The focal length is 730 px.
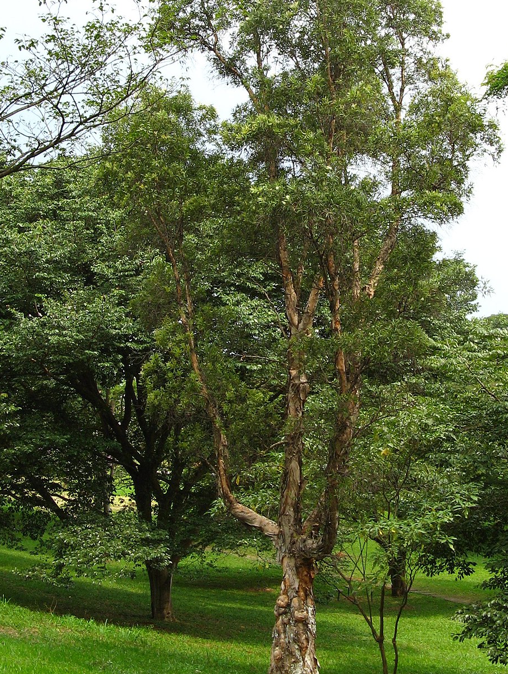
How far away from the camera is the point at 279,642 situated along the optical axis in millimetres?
11263

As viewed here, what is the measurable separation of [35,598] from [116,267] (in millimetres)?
8677

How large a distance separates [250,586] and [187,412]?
19.4 metres

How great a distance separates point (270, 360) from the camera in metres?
12.6

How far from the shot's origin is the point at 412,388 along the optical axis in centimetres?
1456

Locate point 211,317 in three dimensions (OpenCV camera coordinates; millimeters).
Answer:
(-773, -357, 13079)

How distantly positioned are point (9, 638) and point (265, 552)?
536cm

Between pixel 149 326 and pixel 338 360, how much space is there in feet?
15.0

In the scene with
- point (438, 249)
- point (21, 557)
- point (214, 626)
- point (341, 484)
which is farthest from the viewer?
point (21, 557)

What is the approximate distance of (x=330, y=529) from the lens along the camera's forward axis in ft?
36.1

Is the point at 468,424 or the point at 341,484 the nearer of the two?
the point at 341,484

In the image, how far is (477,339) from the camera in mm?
15226

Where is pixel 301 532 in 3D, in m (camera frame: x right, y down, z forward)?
(0.76, 3.11, 11.64)

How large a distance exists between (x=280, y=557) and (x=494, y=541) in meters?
3.85

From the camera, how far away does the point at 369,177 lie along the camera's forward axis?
11890mm

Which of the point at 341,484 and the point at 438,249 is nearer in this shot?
the point at 341,484

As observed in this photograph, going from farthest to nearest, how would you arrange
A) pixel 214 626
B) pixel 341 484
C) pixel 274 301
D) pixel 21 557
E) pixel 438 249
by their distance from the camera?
pixel 21 557 > pixel 214 626 > pixel 274 301 > pixel 438 249 > pixel 341 484

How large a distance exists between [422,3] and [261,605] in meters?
19.4

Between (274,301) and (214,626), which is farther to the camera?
(214,626)

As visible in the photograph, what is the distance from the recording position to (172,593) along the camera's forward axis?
25604 mm

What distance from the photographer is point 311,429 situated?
1149 centimetres

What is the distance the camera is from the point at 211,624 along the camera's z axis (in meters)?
19.5

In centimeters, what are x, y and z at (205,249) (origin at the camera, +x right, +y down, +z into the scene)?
(-91, -164, 1362)
